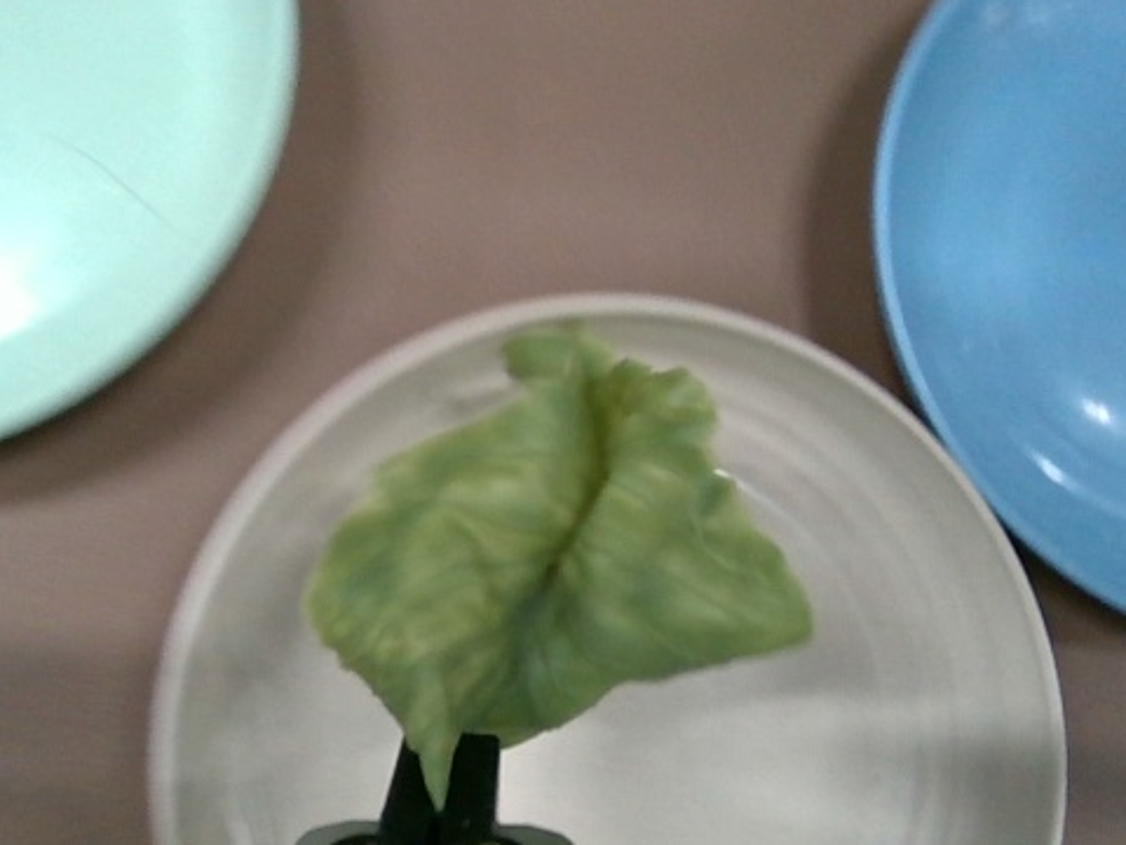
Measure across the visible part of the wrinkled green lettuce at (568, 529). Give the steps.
Physical size ≈ 6.8 cm
Edges: (329, 644), (715, 460)
Apparent size = sqrt((715 - 329)^2 + (644 - 460)^2) = 428 px
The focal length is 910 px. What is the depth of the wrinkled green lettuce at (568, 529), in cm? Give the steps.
Depth = focal length * physical size / apparent size = 910 * 6.8 / 428 = 14.5 cm
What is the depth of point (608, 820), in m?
0.21
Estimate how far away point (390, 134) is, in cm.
22.7
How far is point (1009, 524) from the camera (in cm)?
21.7
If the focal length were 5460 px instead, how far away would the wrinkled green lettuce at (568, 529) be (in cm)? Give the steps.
Depth = focal length * physical size / apparent size = 5460 * 6.8 / 428 = 86.7 cm
